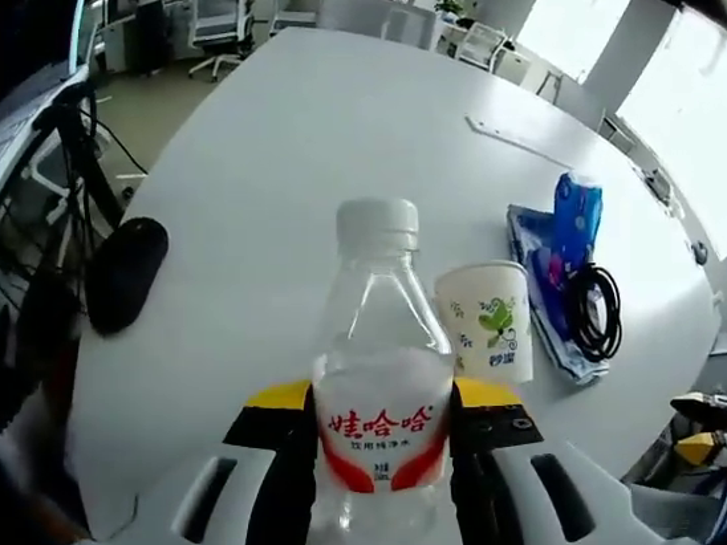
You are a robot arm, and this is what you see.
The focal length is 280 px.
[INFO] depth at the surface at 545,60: 226.0 cm
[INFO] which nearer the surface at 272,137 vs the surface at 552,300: the surface at 552,300
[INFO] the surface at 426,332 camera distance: 8.9 cm
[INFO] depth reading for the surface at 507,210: 30.7 cm
